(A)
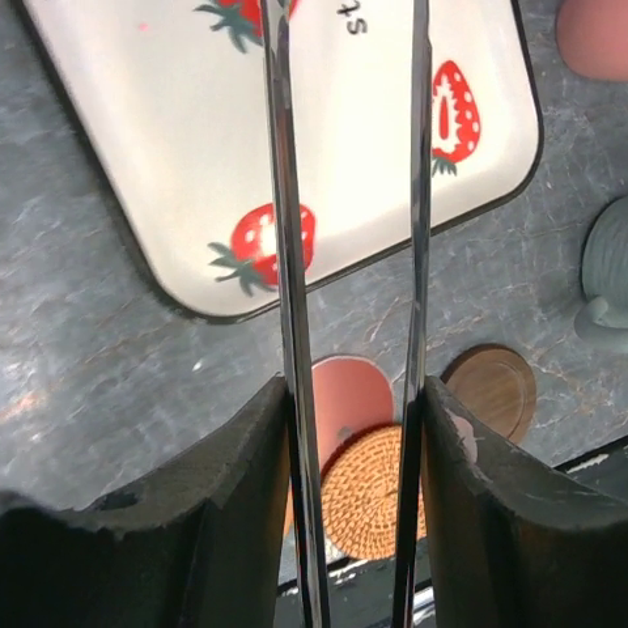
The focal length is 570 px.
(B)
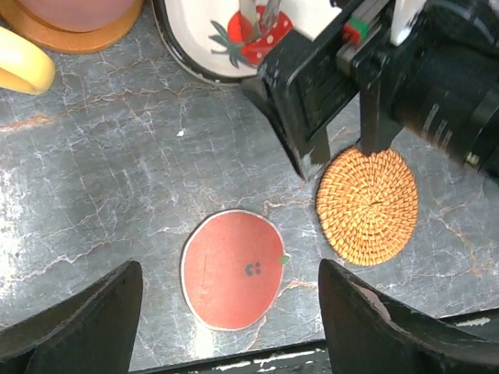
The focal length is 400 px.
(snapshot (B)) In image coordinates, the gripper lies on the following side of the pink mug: right.
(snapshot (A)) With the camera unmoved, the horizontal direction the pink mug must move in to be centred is left.
